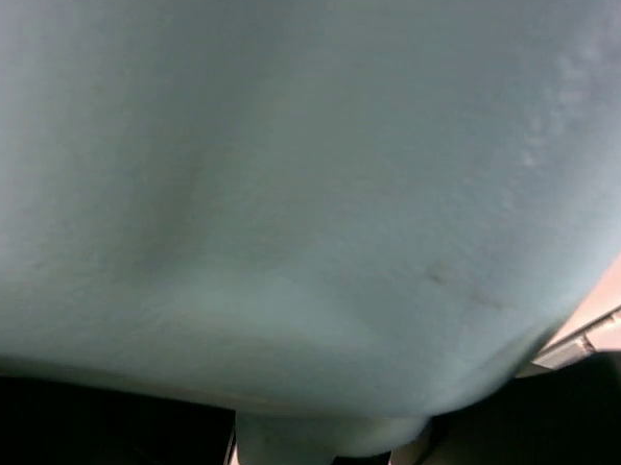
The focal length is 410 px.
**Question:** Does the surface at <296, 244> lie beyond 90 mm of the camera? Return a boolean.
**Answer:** False

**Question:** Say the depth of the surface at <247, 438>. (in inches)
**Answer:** 2.8 in

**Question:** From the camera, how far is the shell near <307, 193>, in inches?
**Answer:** 1.8 in

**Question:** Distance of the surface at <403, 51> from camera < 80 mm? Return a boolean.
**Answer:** True

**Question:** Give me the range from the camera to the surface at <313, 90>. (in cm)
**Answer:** 4.2 cm

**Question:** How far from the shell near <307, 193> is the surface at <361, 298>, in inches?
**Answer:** 0.6 in

